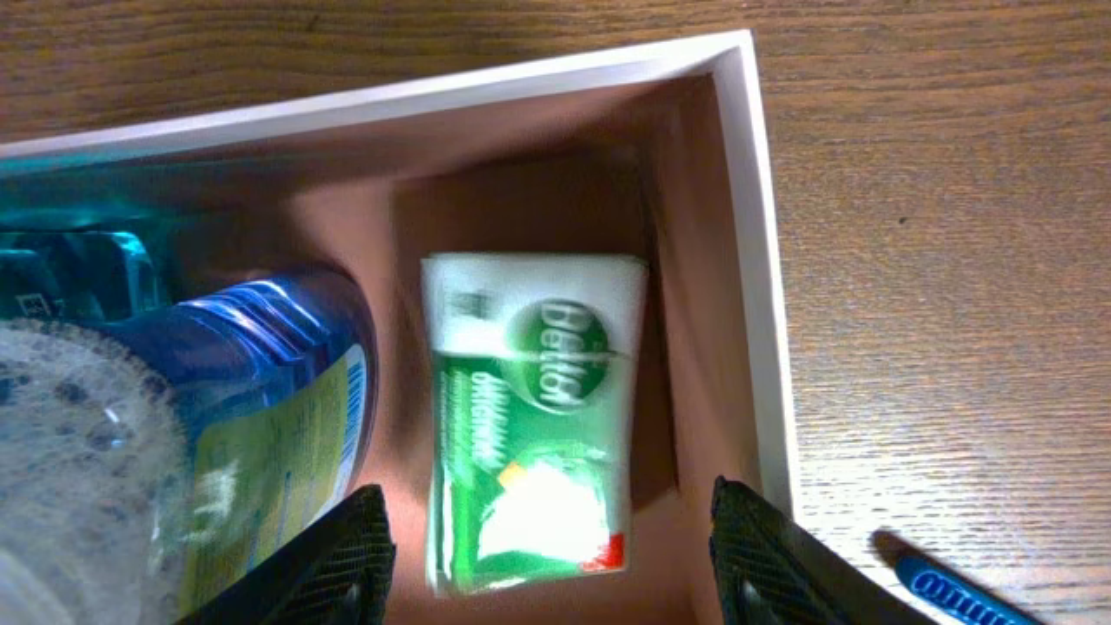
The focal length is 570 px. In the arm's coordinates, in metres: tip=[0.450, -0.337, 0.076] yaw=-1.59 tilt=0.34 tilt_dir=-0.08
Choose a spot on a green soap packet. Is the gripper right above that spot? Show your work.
Green soap packet: at (533, 315)
Where the gripper would land: (549, 421)
Gap right in the image ~ -0.005 m
Gap up in the image ~ 0.027 m
Image right, in the arm's axes = (cos(yaw), sin(yaw)) = (cos(-1.59), sin(-1.59)) = (-0.019, -1.000)
Image up, in the arm's axes = (-sin(yaw), cos(yaw)) = (1.000, -0.019)
Move = gap right * image right + gap up * image up = -0.005 * (-0.019, -1.000) + 0.027 * (1.000, -0.019) = (0.027, 0.004) m
New position = tip + move = (0.450, -0.337) + (0.027, 0.004) = (0.477, -0.333) m
Distance to move = sqrt(0.027**2 + 0.004**2) = 0.027 m
Lined up (within 0.02 m)? 0.027 >= 0.02, so no
